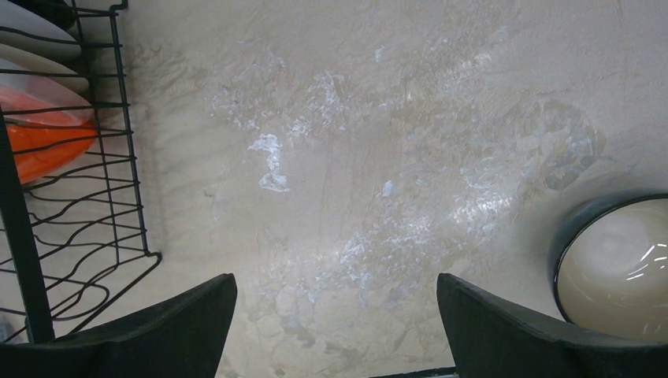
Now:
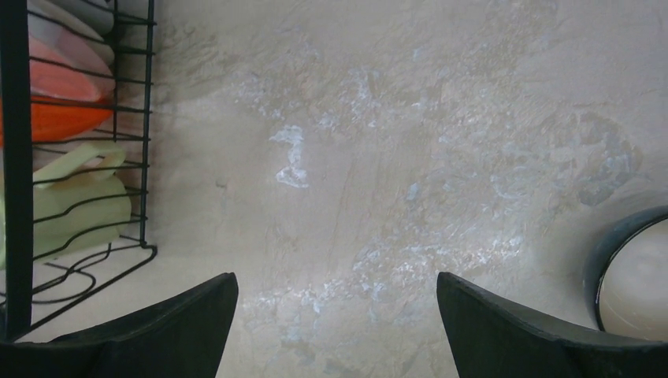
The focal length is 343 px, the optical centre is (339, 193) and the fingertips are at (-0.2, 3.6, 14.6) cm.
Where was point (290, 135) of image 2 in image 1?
[266, 144]
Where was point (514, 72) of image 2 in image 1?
[476, 65]
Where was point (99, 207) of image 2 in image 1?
[99, 230]
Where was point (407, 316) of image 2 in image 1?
[394, 300]
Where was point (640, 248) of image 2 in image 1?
[604, 228]
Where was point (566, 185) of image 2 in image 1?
[533, 172]
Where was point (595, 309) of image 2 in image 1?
[554, 283]
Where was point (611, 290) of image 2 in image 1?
[575, 267]
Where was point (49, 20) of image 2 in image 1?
[16, 72]
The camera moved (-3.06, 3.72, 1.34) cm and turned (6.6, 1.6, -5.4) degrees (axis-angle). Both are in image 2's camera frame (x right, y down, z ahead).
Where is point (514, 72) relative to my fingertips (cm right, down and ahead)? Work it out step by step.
In image 1: (476, 65)
Lens distortion: small
With the camera's turn undone = (476, 65) rotated by (-6.6, -1.6, 5.4) degrees = (470, 122)
Shift in y = 122 − 72 = 50 px
Pixels from centre = 122 − 193 = -71 px
Depth = (focal length × move down − pixels from centre × move ahead) ÷ shift = (343 × 3.72 − (-71) × 1.34) ÷ 50 = (1275.96 − (-95.14)) ÷ 50 = 1371.1 ÷ 50 = 27.4 cm
Right of the camera ≈ 14.1 cm
Down from the camera ≈ -9.8 cm
Offset = (right, down, depth) − fingertips = (14.1, -9.8, 27.4) − (-0.2, 3.6, 14.6) = (14.3, -13.4, 12.8) cm
Between the fingers? no
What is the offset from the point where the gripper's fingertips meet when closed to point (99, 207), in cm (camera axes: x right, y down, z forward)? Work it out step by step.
In image 1: (99, 230)
Lens distortion: small
With the camera's turn undone = (99, 230) rotated by (-6.6, -1.6, 5.4) degrees = (76, 248)
Shift in y = 248 − 207 = 41 px
Pixels from centre = 248 − 193 = 55 px
Depth = (focal length × move down − pixels from centre × move ahead) ÷ shift = (343 × 3.72 − 55 × 1.34) ÷ 41 = (1275.96 − 73.7) ÷ 41 = 1202.26 ÷ 41 = 29.3 cm
Right of the camera ≈ -20.9 cm
Down from the camera ≈ 1.2 cm
Offset = (right, down, depth) − fingertips = (-20.9, 1.2, 29.3) − (-0.2, 3.6, 14.6) = (-20.7, -2.4, 14.7) cm
Between the fingers? no
